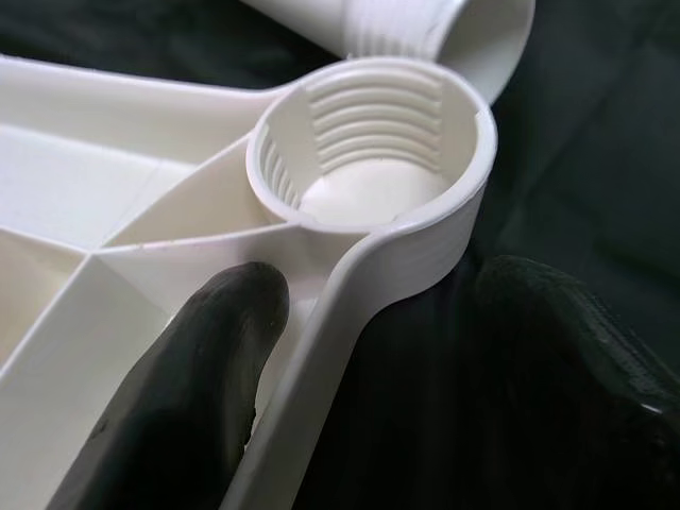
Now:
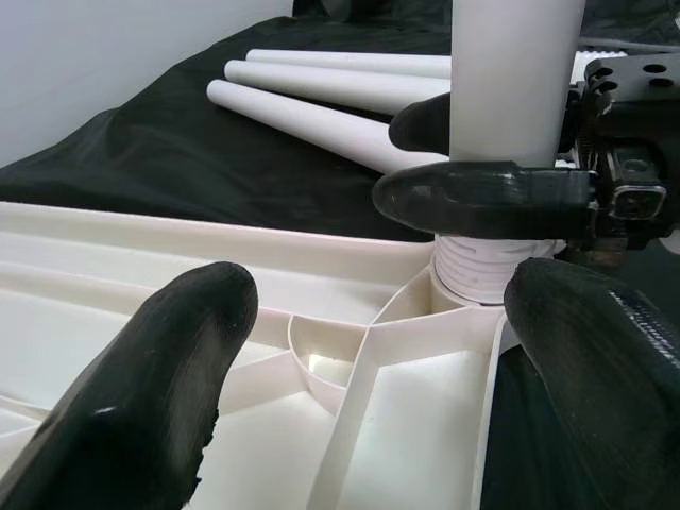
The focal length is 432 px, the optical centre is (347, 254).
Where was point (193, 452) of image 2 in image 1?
on the gripper
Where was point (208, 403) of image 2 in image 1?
on the gripper
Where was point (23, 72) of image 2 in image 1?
out of view
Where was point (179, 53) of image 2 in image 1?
out of view
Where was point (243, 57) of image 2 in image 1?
out of view
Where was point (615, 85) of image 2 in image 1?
out of view
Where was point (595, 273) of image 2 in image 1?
on the gripper
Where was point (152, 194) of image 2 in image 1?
out of view
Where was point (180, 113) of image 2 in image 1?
out of view
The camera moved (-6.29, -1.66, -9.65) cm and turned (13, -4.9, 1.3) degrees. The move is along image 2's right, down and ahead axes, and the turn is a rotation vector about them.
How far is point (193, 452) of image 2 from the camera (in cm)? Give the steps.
Same point in image 1: it moves with the camera, so can't triangulate
Depth by eye: about 6.7 cm
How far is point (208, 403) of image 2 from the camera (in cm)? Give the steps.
Same point in image 1: it moves with the camera, so can't triangulate
Depth by eye: about 7.3 cm
